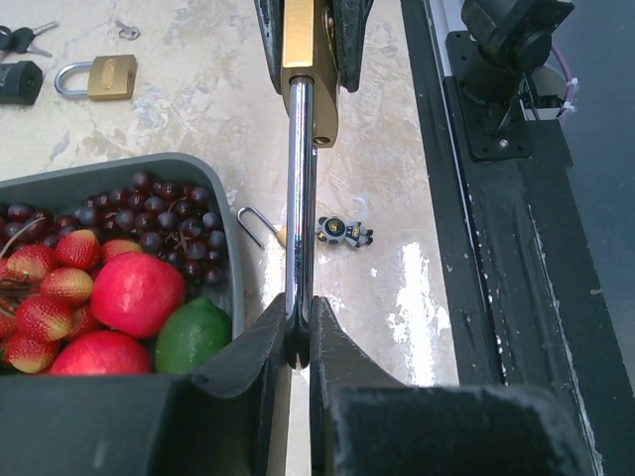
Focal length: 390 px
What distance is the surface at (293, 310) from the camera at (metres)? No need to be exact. Somewhere near 0.13 metres.
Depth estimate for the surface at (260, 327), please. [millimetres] It's roughly 112 millimetres from the lens.
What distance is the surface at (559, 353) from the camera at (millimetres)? About 360 millimetres.
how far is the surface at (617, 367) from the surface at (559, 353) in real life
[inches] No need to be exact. approx 2 inches
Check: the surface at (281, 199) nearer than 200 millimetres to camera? nope
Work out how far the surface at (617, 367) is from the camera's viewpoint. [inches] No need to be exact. Approximately 14 inches.
